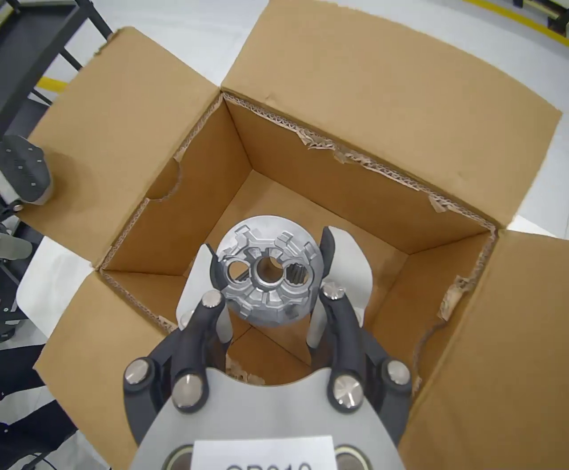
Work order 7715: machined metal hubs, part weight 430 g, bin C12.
What's the length of the vector from the spot at pixel (200, 55) to the spot at pixel (215, 338) (millimeters)?
Answer:
1715 mm
What's the depth to the open box at (354, 200) (millimeters)?
Answer:
267 mm
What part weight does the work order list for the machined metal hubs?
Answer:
430 g
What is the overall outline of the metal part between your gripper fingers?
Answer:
The metal part has a round outline.
How far does the camera sit from the spot at pixel (385, 47) (millimeters)?
Answer:
188 mm
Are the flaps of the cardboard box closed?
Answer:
No, the flaps are folded open.
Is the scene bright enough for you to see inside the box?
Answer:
Yes, the scene is well lit and the inside of the box is clearly visible.
Compute the norm of the vector from the open box at (354, 200) to the spot at pixel (72, 315). Report lengths in millimeters.
Answer:
321 mm
